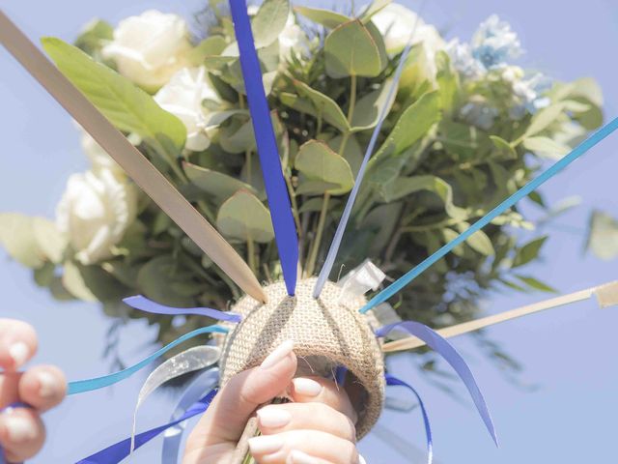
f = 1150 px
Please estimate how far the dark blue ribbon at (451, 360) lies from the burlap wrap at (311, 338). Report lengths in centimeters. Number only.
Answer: 6.8
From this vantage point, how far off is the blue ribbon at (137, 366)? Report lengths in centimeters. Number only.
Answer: 57.8
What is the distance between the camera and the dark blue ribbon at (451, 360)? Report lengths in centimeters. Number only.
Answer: 54.8
